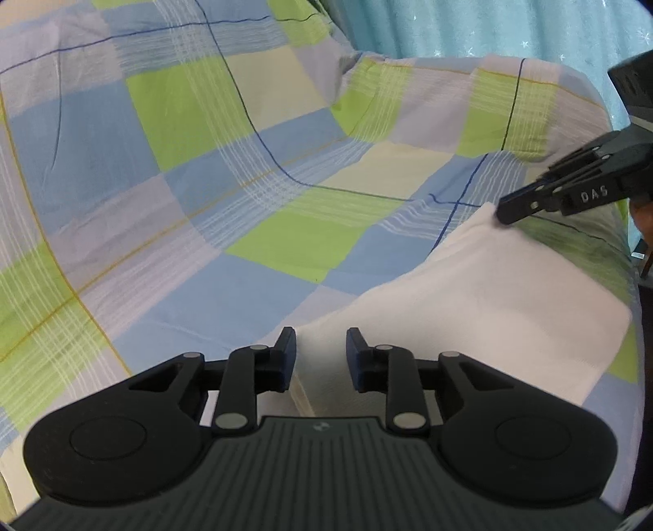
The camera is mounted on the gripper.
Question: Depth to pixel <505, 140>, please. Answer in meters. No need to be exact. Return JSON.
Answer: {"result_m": 0.39}

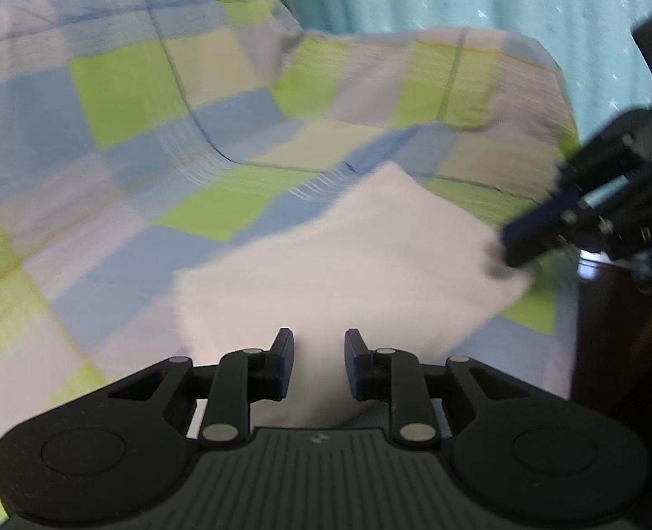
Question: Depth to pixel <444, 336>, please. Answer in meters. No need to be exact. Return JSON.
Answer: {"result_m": 0.19}

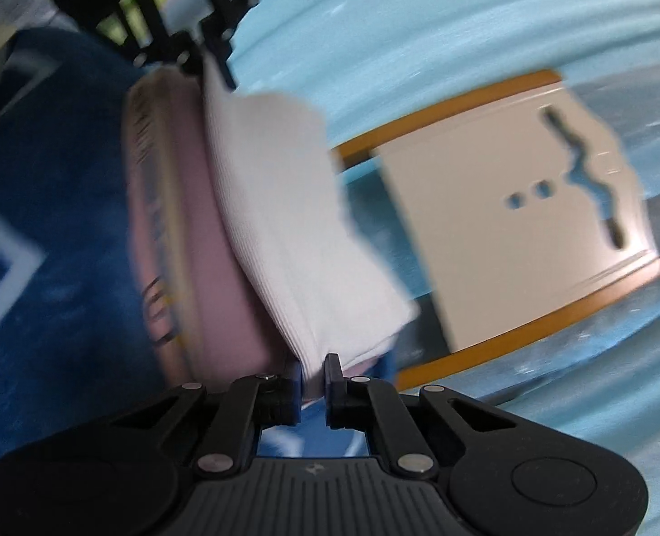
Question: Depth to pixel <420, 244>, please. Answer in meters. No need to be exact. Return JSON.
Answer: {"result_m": 0.48}

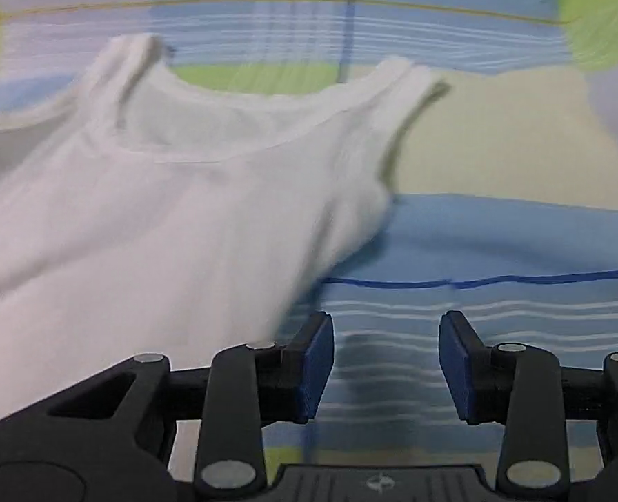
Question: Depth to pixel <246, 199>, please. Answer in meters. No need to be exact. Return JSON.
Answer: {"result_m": 0.24}

